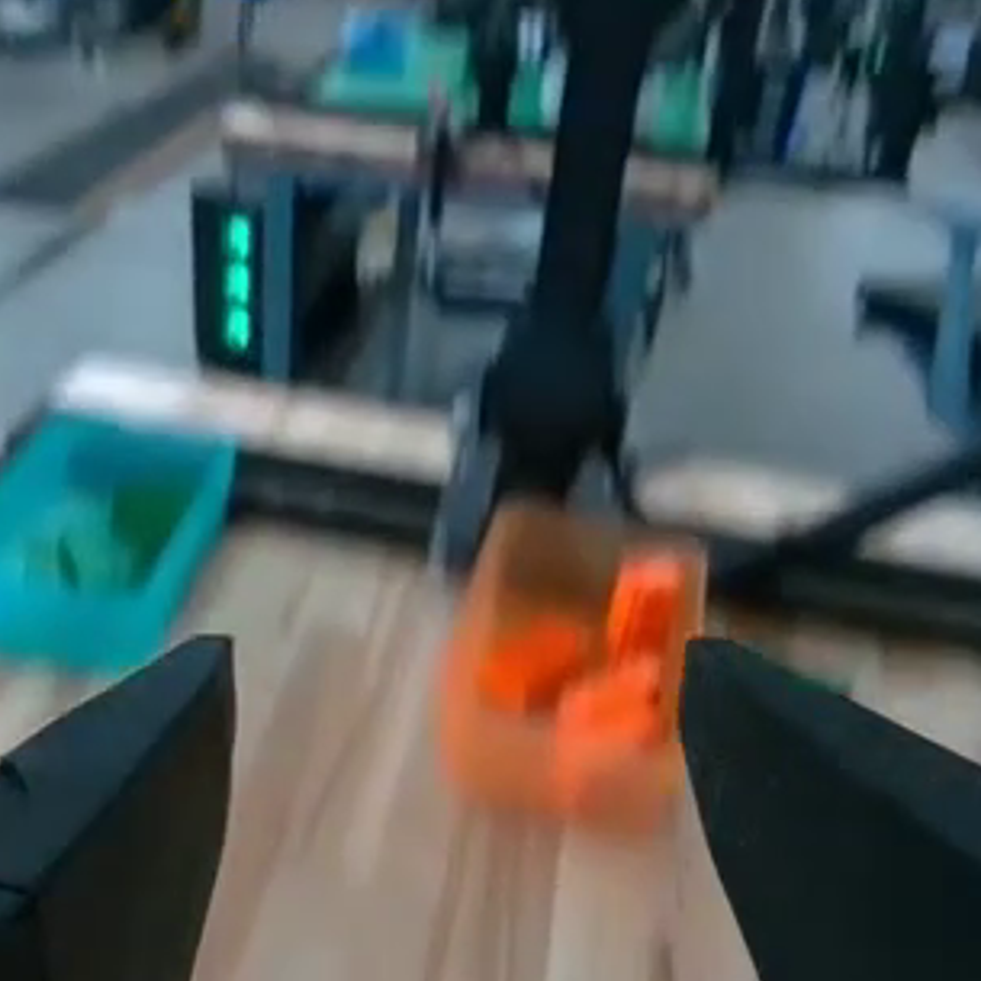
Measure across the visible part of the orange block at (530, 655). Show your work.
True span ≈ 4.4 cm
Edges: (508, 633), (562, 688)
Span in the image = √((562 - 508)² + (688 - 633)²) = 77 px
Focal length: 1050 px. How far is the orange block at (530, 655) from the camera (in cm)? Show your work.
Distance = focal length × true span / span in the image = 1050 × 4.4 / 77 = 60.0 cm
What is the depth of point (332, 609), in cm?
65.8
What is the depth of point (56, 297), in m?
3.242
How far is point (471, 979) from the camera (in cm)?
45.2
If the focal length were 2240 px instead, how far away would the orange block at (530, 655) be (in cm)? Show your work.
Distance = focal length × true span / span in the image = 2240 × 4.4 / 77 = 128.0 cm
